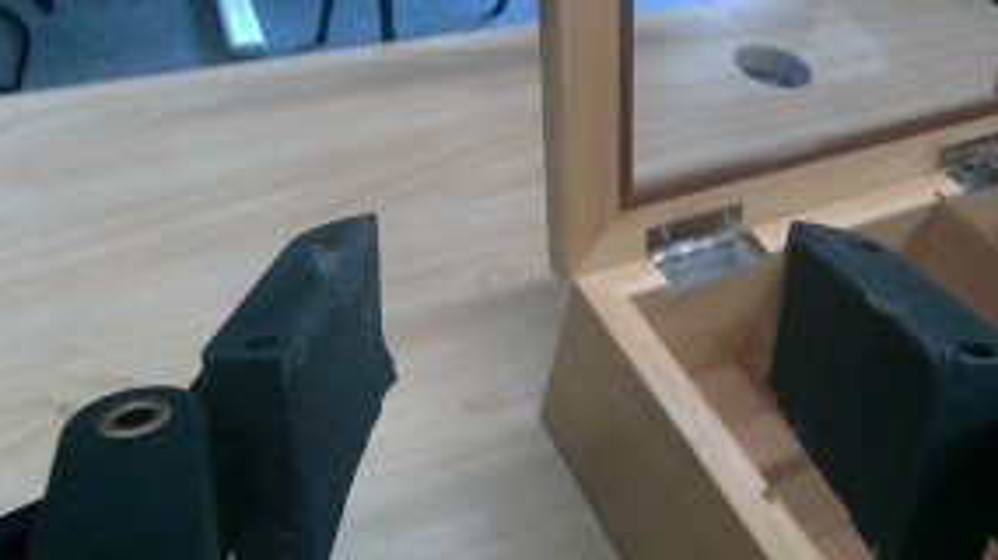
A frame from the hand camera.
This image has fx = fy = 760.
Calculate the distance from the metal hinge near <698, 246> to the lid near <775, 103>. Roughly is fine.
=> The real-world distance between the metal hinge near <698, 246> and the lid near <775, 103> is approximately 6 centimetres.
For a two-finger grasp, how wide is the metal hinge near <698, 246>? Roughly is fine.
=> The metal hinge near <698, 246> is roughly 2 centimetres across.
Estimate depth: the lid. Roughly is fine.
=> In camera coordinates, the lid has a depth of 26 centimetres.
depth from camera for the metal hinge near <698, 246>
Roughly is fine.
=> The estimated depth of the metal hinge near <698, 246> from the camera is 24 centimetres.
